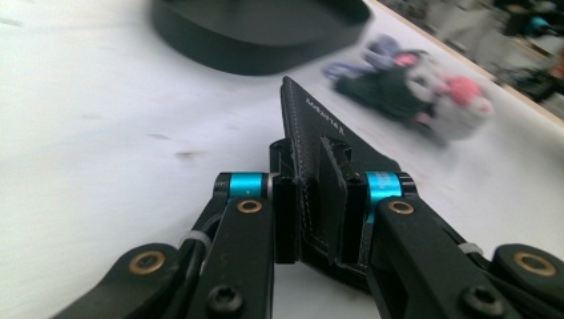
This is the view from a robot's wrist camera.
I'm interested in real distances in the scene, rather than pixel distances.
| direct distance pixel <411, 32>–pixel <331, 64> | 30.0 centimeters. |
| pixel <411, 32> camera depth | 50.2 centimeters. |
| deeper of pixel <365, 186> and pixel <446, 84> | Pixel <446, 84>. |
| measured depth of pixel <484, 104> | 23.1 centimeters. |
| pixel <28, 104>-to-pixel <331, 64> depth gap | 14.1 centimeters. |
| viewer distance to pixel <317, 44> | 27.5 centimeters. |
